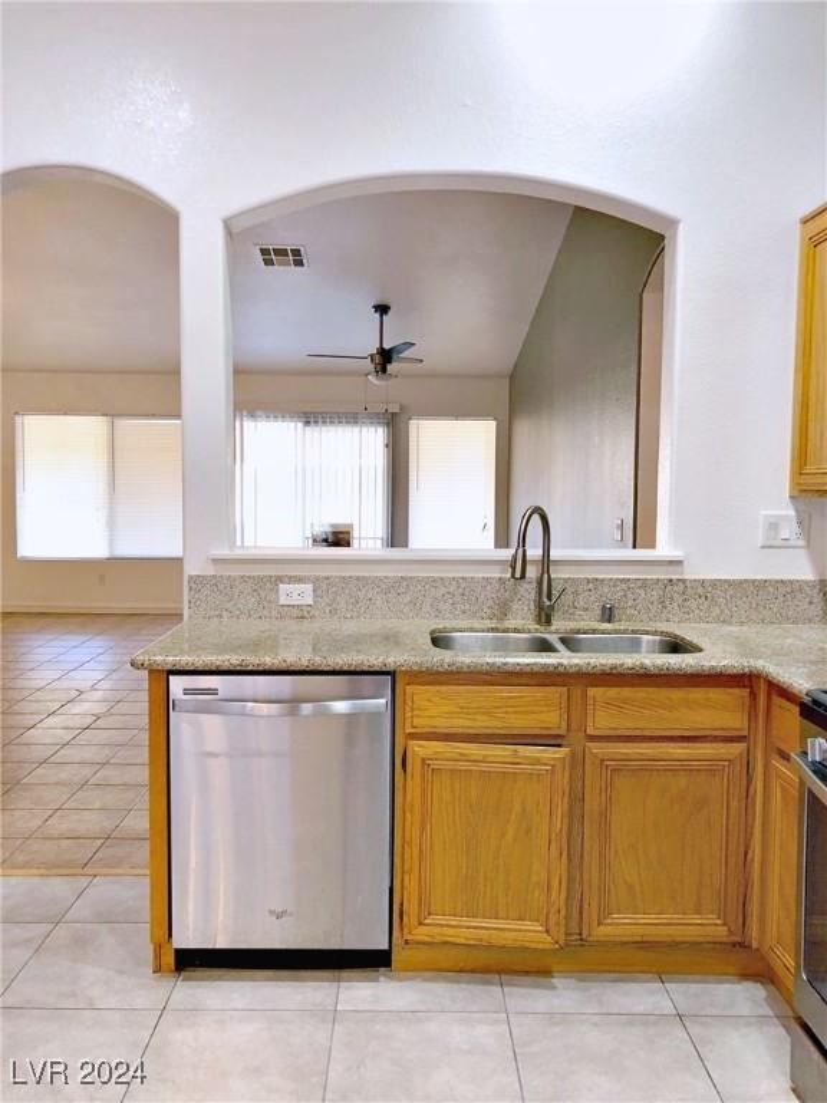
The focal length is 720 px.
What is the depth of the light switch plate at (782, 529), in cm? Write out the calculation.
Edges: (759, 532), (803, 532)
Actual size ≈ 14.8 cm
Size in pixels = 803 − 759 = 44 px
Depth = focal length × actual size / size in pixels = 720 × 14.8 / 44 = 242.2 cm
